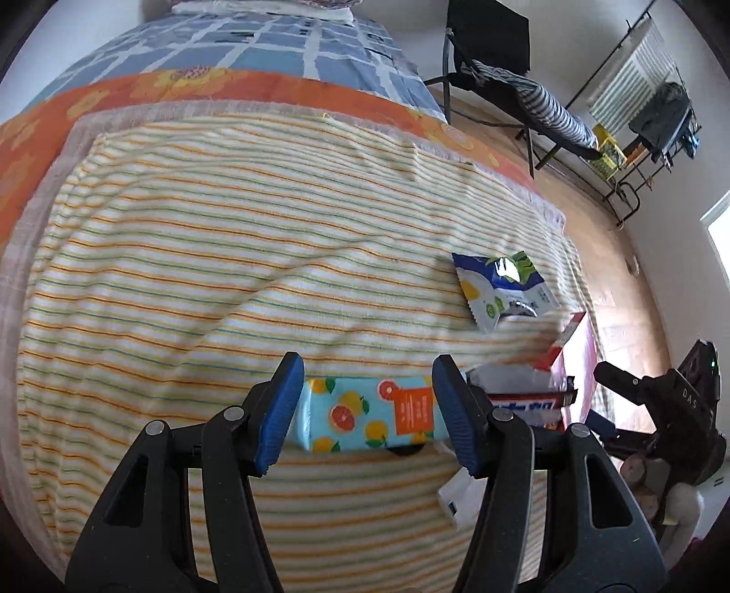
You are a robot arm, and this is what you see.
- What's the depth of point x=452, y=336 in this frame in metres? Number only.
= 0.18
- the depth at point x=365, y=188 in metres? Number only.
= 0.21
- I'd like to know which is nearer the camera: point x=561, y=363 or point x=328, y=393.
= point x=328, y=393
